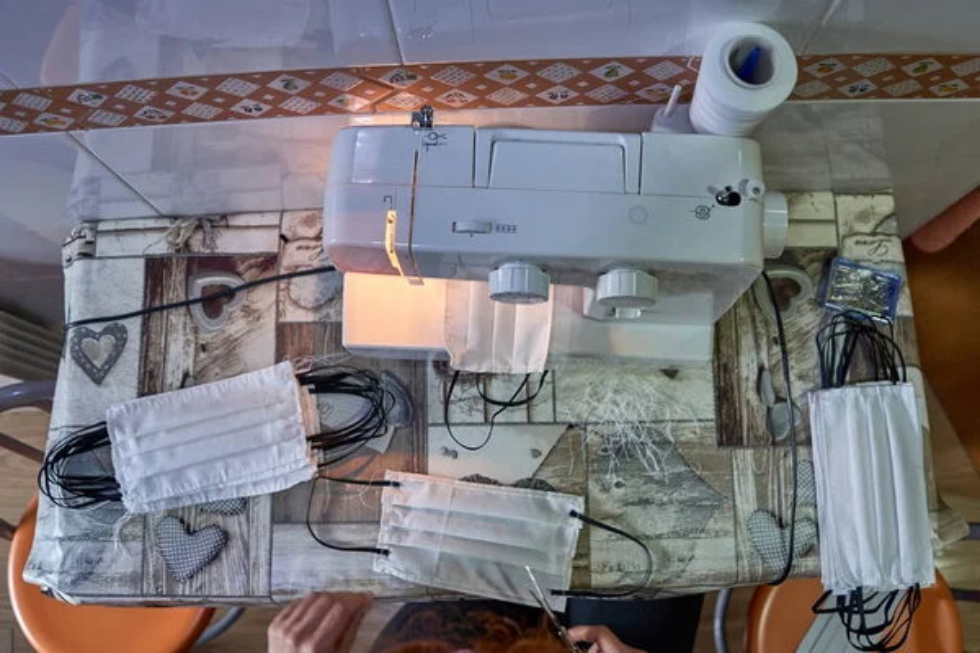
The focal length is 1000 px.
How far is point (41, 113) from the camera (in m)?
0.808
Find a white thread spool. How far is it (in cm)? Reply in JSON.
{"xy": [735, 92], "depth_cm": 71.6}
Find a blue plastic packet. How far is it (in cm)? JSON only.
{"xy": [861, 289], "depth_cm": 93.5}
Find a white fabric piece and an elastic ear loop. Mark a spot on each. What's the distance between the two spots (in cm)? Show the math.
White fabric piece: pixel (871, 488), depth ≈ 88.3 cm
Elastic ear loop: pixel (610, 591), depth ≈ 90.9 cm
Gap across the image ≈ 24.7 cm
Depth gap = 90.9 − 88.3 = 2.6 cm
Straight-line distance = √(gap across the image² + depth gap²) = √(24.7² + 2.6²) = 24.8 cm
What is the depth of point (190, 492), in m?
0.910
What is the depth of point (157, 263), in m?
0.973
